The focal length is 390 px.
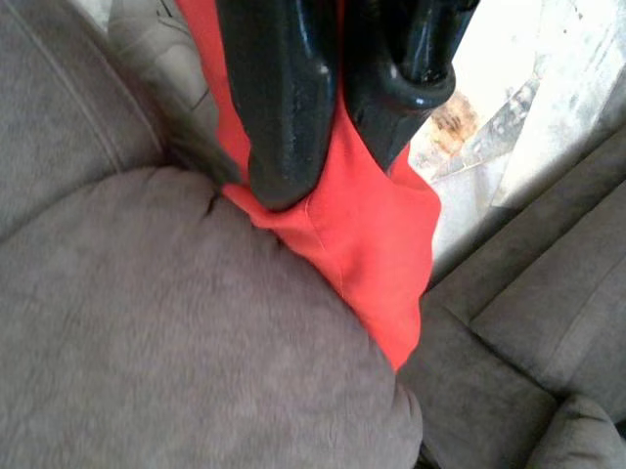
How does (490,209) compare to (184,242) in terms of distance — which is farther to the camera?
(490,209)

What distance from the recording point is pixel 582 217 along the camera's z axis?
873mm

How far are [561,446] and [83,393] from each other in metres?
0.698

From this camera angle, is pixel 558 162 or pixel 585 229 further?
pixel 558 162

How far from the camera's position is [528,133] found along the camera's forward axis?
3.214ft

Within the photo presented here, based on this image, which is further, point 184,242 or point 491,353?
point 491,353

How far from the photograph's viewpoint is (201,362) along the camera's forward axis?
0.540 feet

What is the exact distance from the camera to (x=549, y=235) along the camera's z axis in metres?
0.884

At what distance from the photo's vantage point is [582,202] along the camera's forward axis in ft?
2.948

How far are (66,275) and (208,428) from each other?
0.300 feet

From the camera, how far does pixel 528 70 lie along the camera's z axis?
35.16 inches

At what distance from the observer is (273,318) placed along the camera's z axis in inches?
7.12

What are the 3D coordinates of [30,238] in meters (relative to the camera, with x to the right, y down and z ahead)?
(-0.138, 0.003, 0.186)

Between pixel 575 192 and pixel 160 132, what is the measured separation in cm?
97.9

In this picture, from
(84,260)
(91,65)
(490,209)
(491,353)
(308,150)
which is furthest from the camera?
(490,209)

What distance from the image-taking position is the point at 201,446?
0.537 ft

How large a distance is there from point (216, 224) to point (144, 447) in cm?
10.0

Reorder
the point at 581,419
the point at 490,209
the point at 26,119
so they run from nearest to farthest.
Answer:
the point at 26,119 < the point at 581,419 < the point at 490,209

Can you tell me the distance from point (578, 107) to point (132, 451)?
123.1 centimetres

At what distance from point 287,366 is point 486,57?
34.24 inches

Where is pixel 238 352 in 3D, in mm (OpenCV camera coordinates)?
(-34, 52, 170)

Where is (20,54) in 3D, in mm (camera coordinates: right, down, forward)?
(-153, -93, 199)

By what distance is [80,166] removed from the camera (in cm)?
21.8
